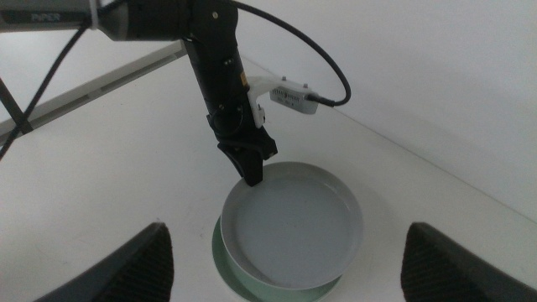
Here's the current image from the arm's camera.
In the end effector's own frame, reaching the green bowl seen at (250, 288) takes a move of 3 centimetres to the left, 26 centimetres down and 29 centimetres forward.
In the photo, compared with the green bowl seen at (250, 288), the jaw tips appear higher.
